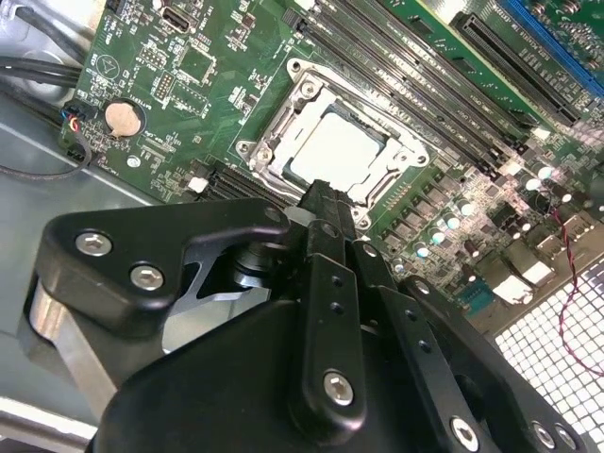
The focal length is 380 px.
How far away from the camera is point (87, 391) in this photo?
66 mm

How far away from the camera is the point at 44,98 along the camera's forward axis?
8.95 inches

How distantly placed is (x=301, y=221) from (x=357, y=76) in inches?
4.54

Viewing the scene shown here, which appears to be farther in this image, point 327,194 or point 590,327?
point 590,327

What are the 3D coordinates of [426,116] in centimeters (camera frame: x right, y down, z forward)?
(7.2, -6.2, 21.3)

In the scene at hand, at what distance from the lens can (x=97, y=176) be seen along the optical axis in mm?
229

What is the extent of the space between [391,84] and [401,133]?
0.029m

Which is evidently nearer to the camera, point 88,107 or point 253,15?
point 253,15

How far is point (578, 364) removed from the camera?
20.6cm

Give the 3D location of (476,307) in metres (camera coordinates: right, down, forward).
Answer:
(0.132, 0.062, 0.280)

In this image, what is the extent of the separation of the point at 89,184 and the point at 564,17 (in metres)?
0.256

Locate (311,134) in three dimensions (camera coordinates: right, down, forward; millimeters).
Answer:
(7, -52, 214)

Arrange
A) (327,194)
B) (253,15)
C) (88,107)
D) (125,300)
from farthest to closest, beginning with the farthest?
(88,107) → (253,15) → (327,194) → (125,300)

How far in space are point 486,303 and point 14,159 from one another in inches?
12.43

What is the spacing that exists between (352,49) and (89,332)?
0.183 m

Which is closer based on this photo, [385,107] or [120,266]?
[120,266]

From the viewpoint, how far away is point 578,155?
0.228 meters

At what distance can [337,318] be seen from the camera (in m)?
0.079

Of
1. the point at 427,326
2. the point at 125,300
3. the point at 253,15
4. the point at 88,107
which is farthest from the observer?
the point at 88,107

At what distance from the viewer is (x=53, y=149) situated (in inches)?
8.72

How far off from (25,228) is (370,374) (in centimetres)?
17.7

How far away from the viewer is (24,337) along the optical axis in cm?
7.7

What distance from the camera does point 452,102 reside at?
8.34 inches
